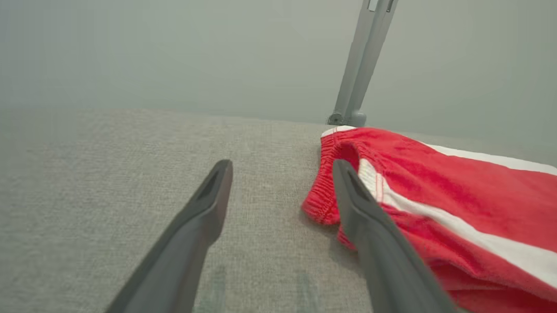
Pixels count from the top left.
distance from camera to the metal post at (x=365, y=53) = 516 millimetres.
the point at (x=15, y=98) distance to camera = 508 millimetres.
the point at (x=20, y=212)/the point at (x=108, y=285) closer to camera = The point at (x=108, y=285).
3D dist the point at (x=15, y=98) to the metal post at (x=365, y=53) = 745 millimetres.
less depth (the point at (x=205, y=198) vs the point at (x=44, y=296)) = The point at (x=205, y=198).
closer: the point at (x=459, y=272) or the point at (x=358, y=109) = The point at (x=459, y=272).
